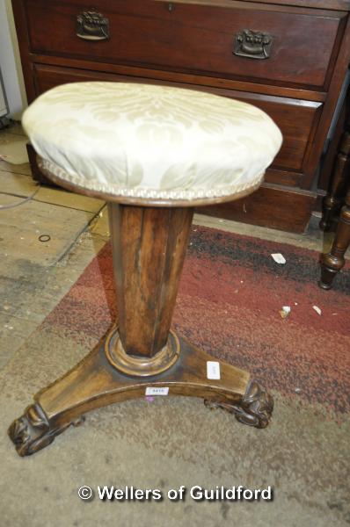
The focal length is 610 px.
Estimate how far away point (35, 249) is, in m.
1.667
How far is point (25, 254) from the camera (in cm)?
164.7
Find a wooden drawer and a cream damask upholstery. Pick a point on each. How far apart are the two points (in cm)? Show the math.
Wooden drawer: at (274, 106), depth ≈ 158.8 cm
Cream damask upholstery: at (151, 141), depth ≈ 84.1 cm
Gap across the image ≈ 38.0 cm
Depth gap = 158.8 - 84.1 = 74.7 cm
Total distance = √(gap across the image² + depth gap²) = √(38.0² + 74.7²) = 83.8 cm
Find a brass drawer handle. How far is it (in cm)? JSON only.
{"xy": [252, 44], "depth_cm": 150.7}
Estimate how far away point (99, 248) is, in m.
1.689
